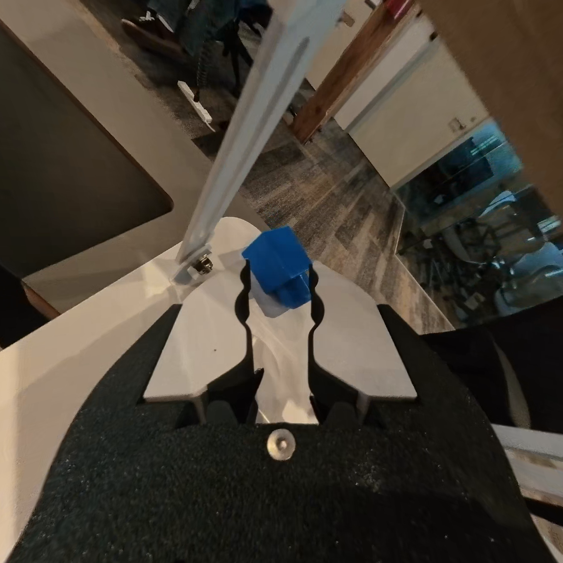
lens-to-spot at (56, 132) distance - 5.5 in
the blue block seen at (279, 268) depth value - 6.5 in
line length the blue block seen at (279, 268) to the spot at (541, 477) - 6.8 in
